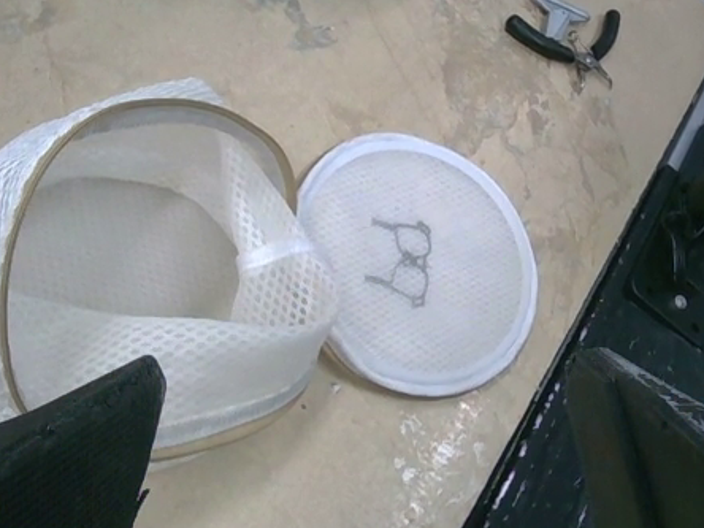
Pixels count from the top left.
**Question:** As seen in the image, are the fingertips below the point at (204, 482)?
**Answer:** No.

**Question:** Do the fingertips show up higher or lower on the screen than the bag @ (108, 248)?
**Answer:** Lower.

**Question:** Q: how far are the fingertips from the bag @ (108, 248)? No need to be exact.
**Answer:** Roughly 23 cm.

